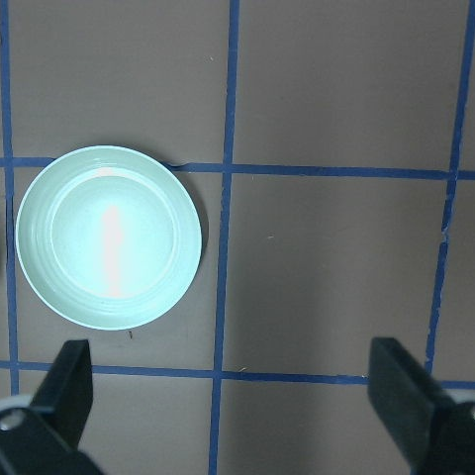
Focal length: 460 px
> Can you estimate how wide the plate actually is? Give it in cm.
I'd estimate 19.9 centimetres.
> what depth is the plate at
Give it in cm.
The depth is 51.0 centimetres.
